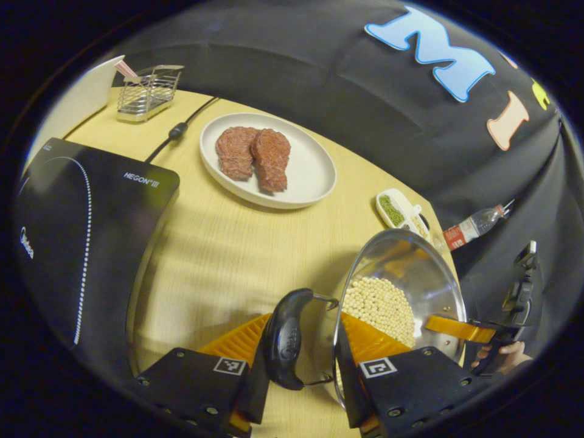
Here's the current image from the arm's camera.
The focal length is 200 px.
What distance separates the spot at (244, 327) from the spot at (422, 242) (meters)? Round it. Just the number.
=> 0.24
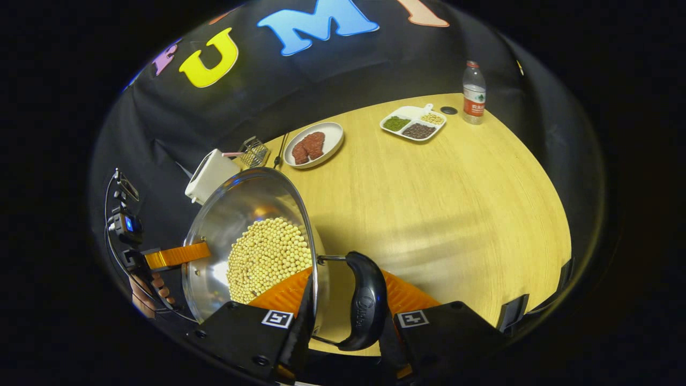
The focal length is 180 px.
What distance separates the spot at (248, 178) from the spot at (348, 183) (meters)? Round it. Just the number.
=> 0.24
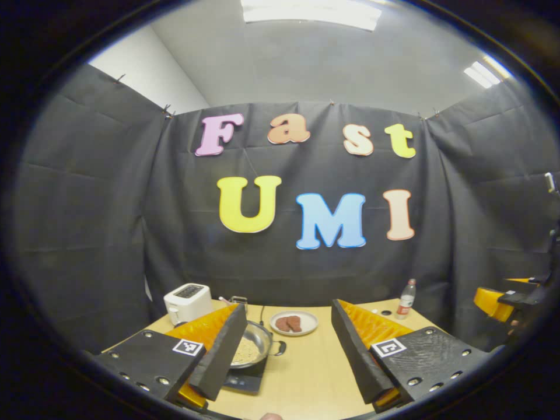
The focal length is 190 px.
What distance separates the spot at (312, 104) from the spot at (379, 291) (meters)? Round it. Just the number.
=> 1.44
